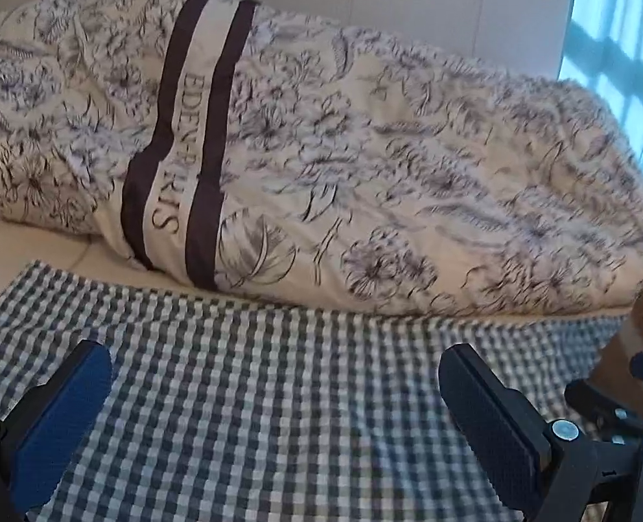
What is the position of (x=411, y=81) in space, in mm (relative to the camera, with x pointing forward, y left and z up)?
(677, -174, 328)

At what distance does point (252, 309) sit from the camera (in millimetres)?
463

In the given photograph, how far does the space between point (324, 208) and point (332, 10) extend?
0.80m

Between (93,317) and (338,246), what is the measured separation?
29.9 centimetres

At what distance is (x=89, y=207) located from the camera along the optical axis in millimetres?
424

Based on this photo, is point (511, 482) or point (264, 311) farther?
point (264, 311)

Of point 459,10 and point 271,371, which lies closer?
point 271,371

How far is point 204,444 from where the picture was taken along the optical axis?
321 mm

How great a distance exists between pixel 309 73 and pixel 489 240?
1.364 ft

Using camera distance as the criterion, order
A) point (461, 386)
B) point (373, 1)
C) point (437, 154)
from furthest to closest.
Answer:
1. point (373, 1)
2. point (437, 154)
3. point (461, 386)

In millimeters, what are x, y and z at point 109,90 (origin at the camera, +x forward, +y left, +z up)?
(574, 360, 292)

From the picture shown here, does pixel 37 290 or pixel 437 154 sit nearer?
pixel 37 290

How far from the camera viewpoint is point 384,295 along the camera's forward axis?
462 mm

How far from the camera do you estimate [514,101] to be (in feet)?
2.21

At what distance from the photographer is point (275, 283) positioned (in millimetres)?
448

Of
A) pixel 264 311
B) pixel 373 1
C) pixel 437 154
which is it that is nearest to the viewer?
pixel 264 311

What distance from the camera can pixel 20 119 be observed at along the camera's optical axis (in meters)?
0.45

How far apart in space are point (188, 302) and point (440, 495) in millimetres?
341

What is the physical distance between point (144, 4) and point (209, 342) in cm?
61.2

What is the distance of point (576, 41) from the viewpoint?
107.6cm

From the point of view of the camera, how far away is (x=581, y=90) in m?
0.71

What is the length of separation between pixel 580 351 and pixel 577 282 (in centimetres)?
10.4

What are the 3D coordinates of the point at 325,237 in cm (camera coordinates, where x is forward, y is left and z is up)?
(47.4, -0.5, 2.8)
